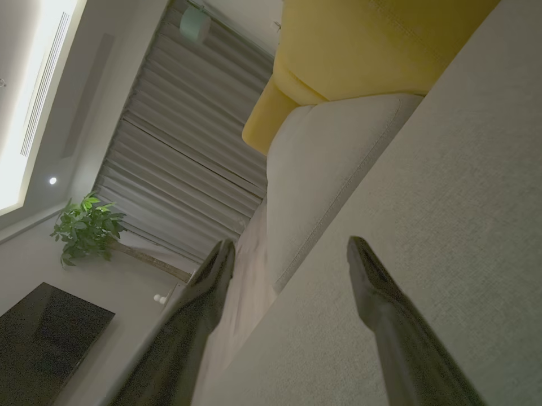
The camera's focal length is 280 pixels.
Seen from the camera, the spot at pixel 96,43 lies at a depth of 3.0 m.
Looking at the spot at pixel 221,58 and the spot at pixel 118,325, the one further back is the spot at pixel 221,58.
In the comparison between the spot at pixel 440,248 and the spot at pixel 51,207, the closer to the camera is the spot at pixel 440,248.
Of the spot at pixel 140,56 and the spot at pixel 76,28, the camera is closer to the spot at pixel 76,28.
